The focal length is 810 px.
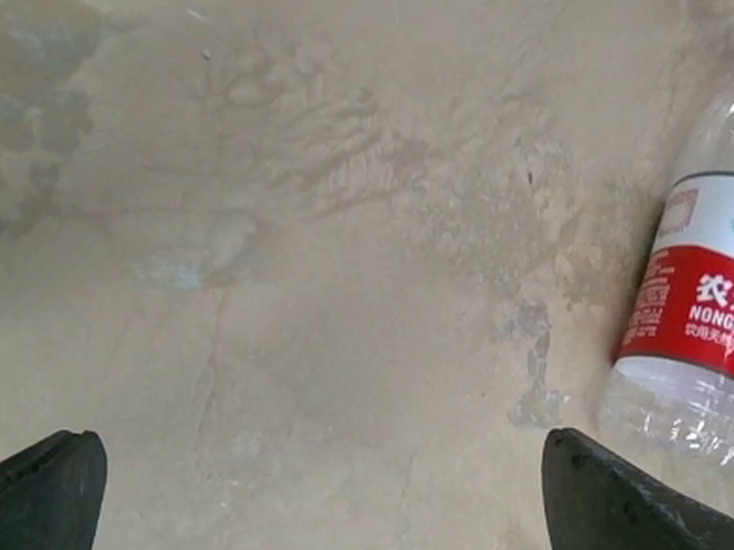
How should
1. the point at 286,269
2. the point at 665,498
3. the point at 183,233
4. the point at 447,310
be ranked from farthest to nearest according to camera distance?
the point at 447,310, the point at 286,269, the point at 183,233, the point at 665,498

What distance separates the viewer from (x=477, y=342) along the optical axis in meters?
0.330

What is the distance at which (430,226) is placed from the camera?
317 mm

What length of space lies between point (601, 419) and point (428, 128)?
0.527 ft

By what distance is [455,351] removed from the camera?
0.323 m

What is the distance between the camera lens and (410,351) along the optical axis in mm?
310

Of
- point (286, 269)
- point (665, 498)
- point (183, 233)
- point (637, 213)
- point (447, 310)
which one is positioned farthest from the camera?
point (637, 213)

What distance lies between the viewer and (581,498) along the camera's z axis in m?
0.122

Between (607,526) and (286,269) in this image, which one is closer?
(607,526)

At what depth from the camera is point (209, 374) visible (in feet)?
0.862

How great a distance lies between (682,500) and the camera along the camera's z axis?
0.105 metres

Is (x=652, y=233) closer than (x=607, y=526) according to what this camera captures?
No

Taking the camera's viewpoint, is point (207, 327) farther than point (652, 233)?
No

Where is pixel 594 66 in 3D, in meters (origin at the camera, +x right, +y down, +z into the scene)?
(0.103, -0.094, 0.372)

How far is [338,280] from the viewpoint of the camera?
29.2 centimetres

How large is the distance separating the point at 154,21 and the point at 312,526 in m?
0.177

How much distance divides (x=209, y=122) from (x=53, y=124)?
0.162 feet

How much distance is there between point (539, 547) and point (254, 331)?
170 mm

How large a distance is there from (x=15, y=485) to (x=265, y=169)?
0.179 meters

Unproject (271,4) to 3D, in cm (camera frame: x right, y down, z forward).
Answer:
(-3.3, -9.1, 27.8)

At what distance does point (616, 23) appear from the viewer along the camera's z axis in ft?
1.252

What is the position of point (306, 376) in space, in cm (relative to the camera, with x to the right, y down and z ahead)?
(-2.1, 3.6, 28.3)

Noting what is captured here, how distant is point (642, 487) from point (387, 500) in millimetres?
204
